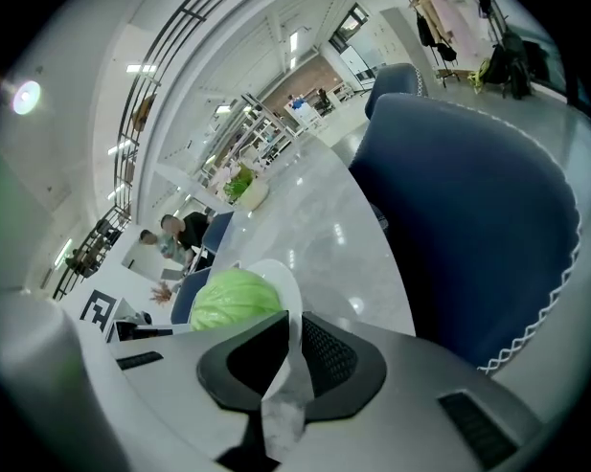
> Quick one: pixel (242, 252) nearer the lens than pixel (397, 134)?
no
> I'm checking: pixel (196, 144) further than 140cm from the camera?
yes
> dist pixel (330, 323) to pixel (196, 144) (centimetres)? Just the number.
306.1
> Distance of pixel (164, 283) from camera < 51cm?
no
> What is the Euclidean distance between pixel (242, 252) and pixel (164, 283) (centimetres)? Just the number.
125.3
